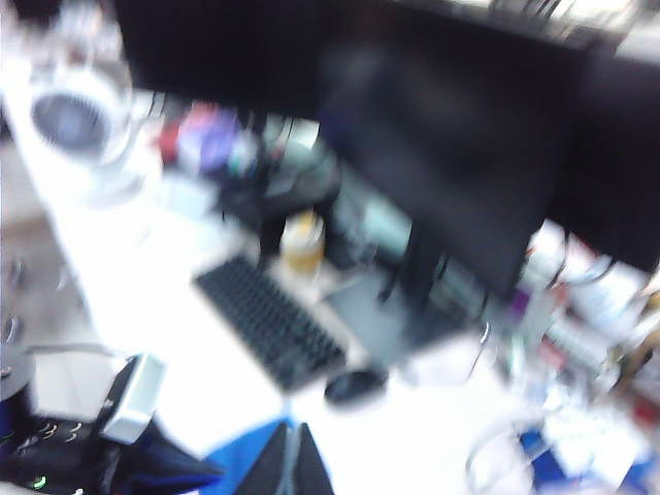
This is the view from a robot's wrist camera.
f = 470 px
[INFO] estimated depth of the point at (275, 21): 35.6 inches
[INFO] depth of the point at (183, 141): 44.4 inches
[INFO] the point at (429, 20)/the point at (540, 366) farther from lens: the point at (540, 366)
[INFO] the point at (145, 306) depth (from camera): 36.6 inches
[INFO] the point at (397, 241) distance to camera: 39.9 inches
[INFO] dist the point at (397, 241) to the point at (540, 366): 14.5 inches
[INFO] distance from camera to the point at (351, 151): 32.7 inches
